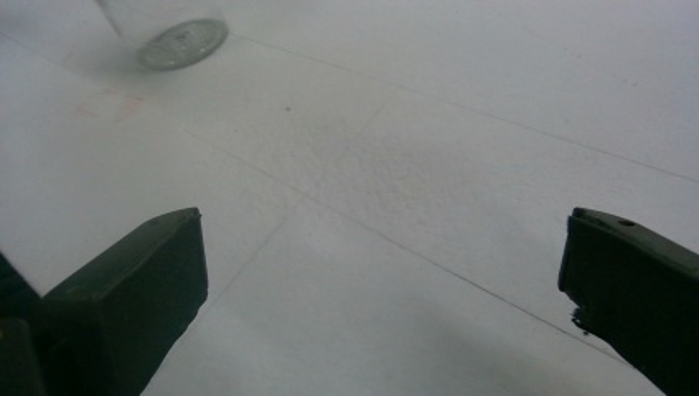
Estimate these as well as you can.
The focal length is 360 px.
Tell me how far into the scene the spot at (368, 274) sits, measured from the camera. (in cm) About 15.5 centimetres.
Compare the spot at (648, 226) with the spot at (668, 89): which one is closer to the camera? It's the spot at (648, 226).
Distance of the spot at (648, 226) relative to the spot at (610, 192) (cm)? approx 2.0 centimetres
